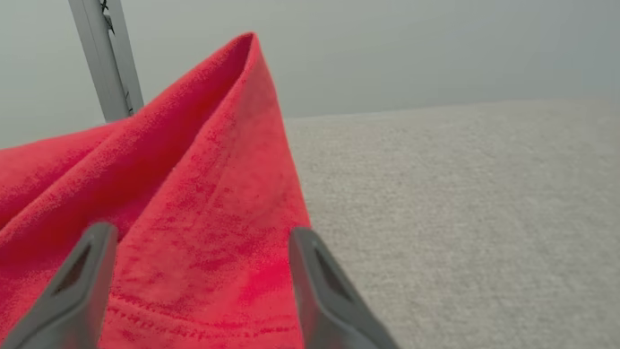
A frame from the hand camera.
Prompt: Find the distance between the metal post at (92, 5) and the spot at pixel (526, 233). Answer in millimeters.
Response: 544 mm

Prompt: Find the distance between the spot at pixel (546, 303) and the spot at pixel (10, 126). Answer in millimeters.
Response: 677 mm

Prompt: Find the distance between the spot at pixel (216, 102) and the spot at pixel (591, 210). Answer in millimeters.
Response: 185 mm

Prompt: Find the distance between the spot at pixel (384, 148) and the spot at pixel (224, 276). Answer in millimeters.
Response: 170 mm

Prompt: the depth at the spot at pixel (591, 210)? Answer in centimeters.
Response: 23.3 cm

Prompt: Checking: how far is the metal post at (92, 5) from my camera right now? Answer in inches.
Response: 21.0 in

